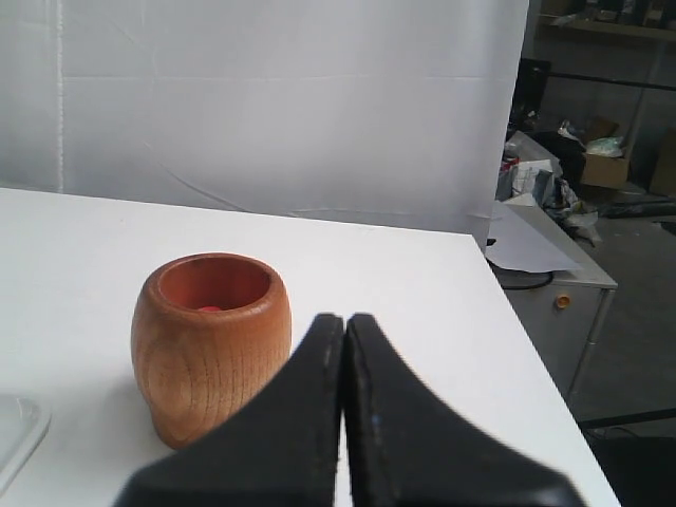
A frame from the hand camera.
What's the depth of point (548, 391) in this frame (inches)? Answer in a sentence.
The range from the camera to point (548, 391) is 17.7 in.
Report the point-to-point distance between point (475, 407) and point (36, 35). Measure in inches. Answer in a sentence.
The 3D distance between point (475, 407) and point (36, 35) comes to 28.4 in.
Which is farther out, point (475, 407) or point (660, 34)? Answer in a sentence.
For point (475, 407) versus point (660, 34), the deeper object is point (660, 34).
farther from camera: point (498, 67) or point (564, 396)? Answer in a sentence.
For point (498, 67) versus point (564, 396), the deeper object is point (564, 396).
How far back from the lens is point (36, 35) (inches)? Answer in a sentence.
Point (36, 35) appears at a camera distance of 28.1 in.
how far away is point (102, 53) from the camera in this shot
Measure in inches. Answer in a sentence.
Point (102, 53) is at a depth of 28.7 in.
